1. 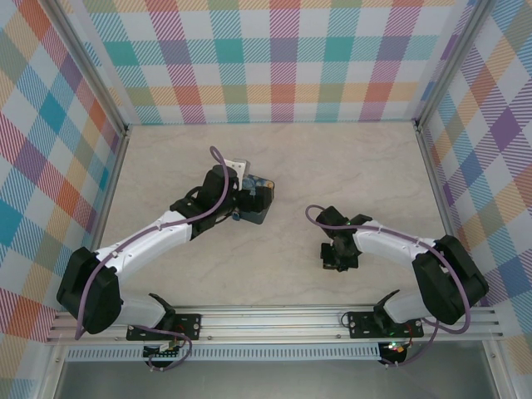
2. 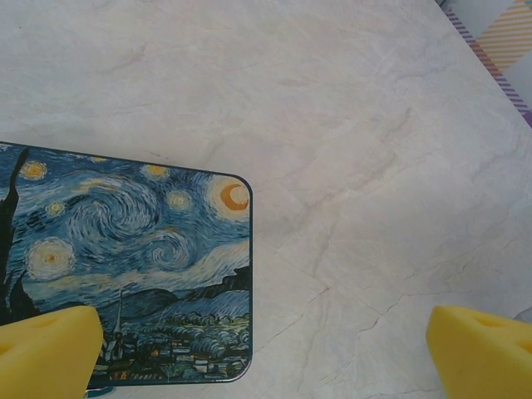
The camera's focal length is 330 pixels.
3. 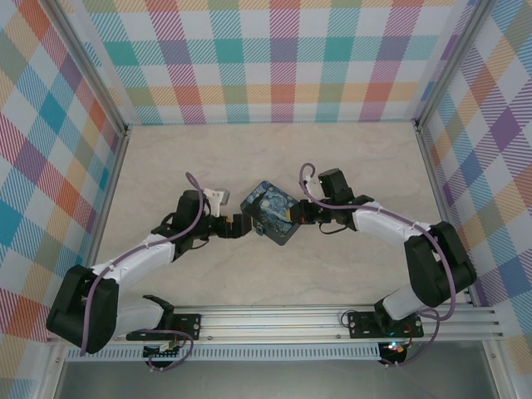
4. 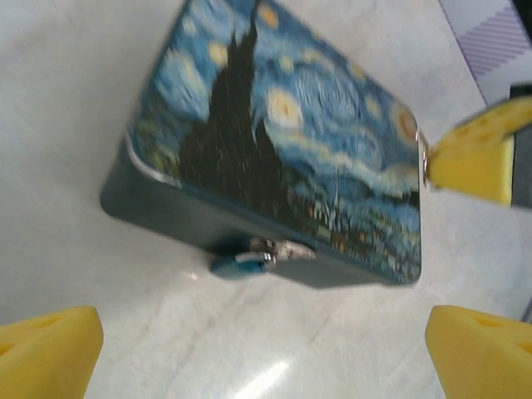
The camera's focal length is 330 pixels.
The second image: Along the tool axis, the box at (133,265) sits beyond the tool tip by eight centimetres.
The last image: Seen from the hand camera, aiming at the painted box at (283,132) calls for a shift up.
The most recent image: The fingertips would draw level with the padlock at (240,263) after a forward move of eight centimetres.
